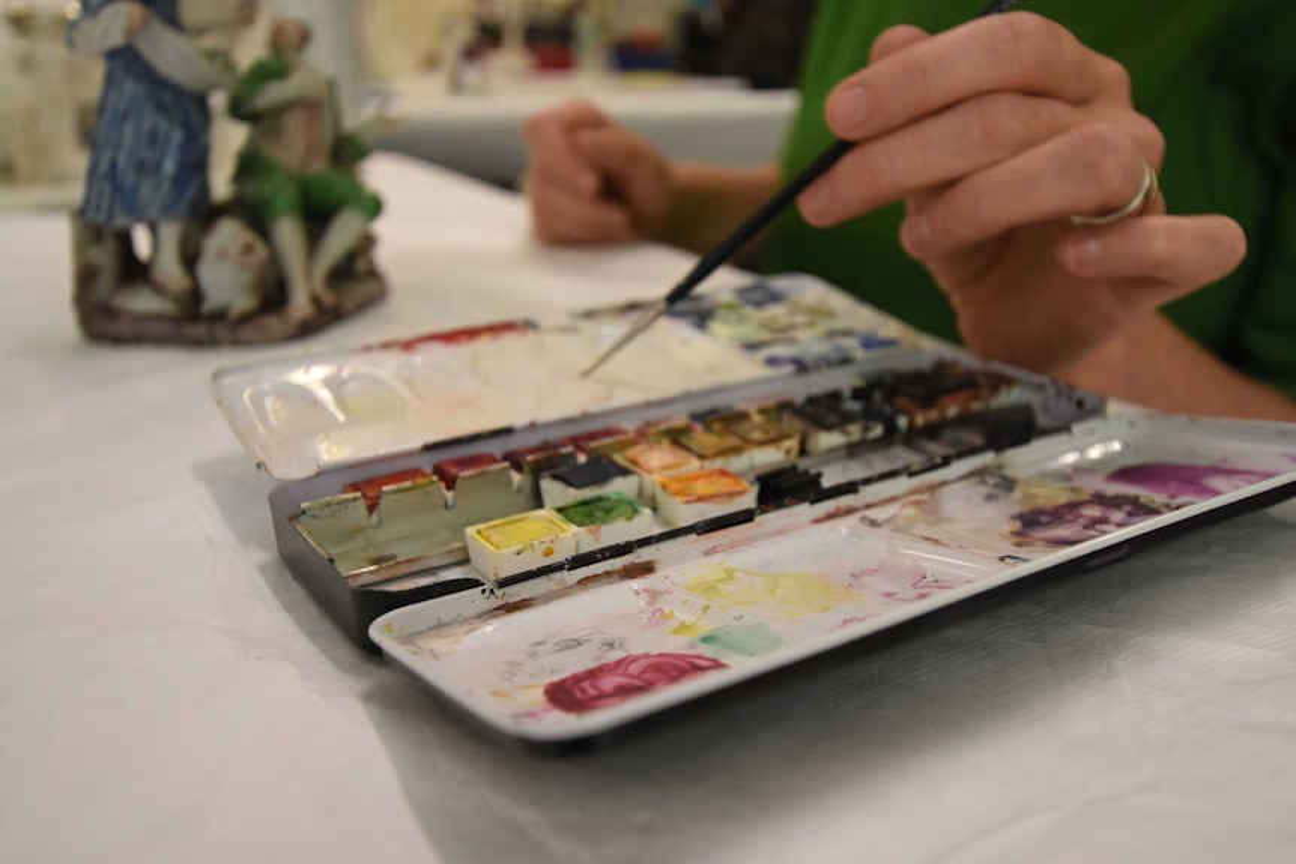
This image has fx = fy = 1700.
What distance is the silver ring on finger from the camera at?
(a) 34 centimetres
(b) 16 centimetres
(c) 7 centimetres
a
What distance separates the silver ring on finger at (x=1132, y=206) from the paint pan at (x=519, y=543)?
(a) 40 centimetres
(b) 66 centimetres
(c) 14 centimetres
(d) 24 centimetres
c
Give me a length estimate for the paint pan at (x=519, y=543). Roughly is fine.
2 centimetres.
